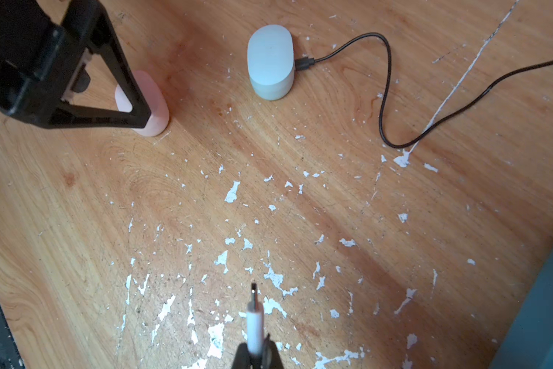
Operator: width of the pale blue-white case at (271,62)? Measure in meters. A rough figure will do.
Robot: 0.04 meters
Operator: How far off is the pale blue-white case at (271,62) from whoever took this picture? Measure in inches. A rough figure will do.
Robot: 8 inches
